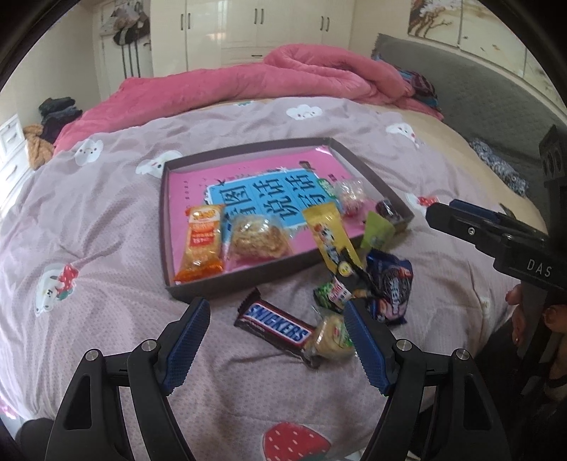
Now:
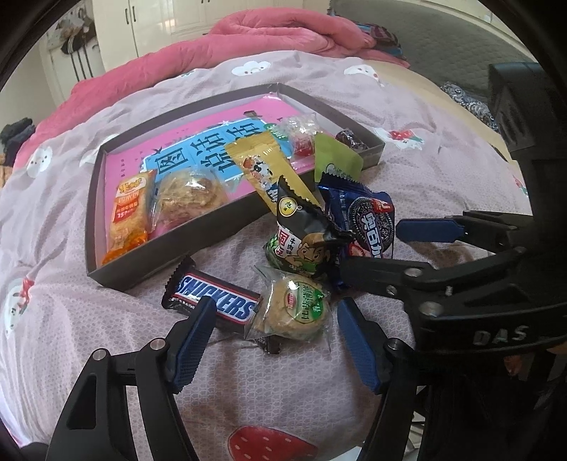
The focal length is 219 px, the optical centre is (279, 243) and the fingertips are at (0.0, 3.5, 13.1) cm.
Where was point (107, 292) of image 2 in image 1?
[180, 304]
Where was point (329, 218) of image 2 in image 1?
[371, 280]
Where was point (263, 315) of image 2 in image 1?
[316, 341]
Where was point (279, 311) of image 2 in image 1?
[328, 338]
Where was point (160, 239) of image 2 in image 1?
[238, 272]
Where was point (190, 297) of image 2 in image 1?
[259, 320]
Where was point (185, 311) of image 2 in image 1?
[251, 330]
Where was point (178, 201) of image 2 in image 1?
[253, 242]
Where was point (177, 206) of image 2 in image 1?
[250, 246]
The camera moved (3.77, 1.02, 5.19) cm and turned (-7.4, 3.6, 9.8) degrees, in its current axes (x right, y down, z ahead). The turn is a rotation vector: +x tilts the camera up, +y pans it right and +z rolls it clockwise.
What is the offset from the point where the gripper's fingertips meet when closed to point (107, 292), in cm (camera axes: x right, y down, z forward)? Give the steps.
In image 1: (180, 304)
Lens distortion: too large to triangulate
Depth ≈ 12.1 cm
Right of the camera ≈ -12.6 cm
Down from the camera ≈ 3.6 cm
From the fingertips = (right, down, depth) - fingertips = (-12.6, 3.6, 12.1) - (0.0, 3.5, 13.1) = (-12.6, 0.1, -1.0) cm
Between the fingers? no
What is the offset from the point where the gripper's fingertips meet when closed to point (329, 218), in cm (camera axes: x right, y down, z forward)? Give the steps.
In image 1: (371, 280)
Lens distortion: too large to triangulate
Depth ≈ 11.1 cm
Right of the camera = (x - centre x) × depth / focal length = (329 - 279) × 11.1 / 219 = 2.5 cm
Down from the camera = (y - centre y) × depth / focal length = (218 - 243) × 11.1 / 219 = -1.3 cm
From the fingertips = (right, down, depth) - fingertips = (2.5, -1.3, 11.1) - (0.0, 3.5, 13.1) = (2.5, -4.8, -2.0) cm
Between the fingers? no
